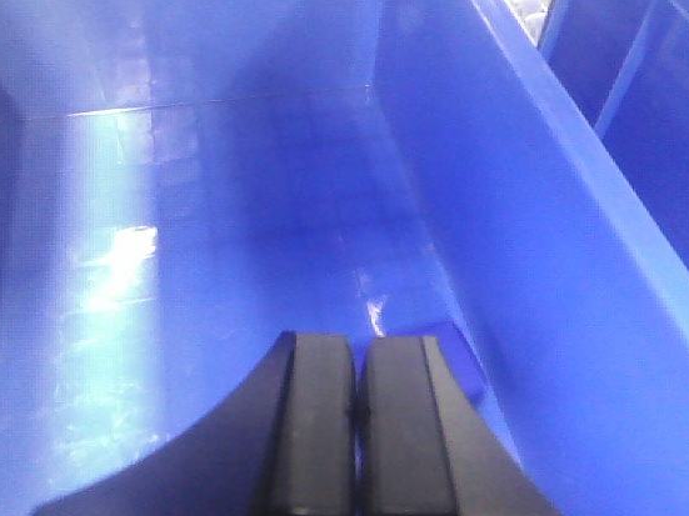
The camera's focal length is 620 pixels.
The depth of the spot at pixel (468, 386) is 34 cm.
The spot at pixel (20, 434) sits 34 cm from the camera.
Comparing how far the spot at pixel (234, 421) and the spot at pixel (588, 300) are from the camera, the farther is the spot at pixel (588, 300).
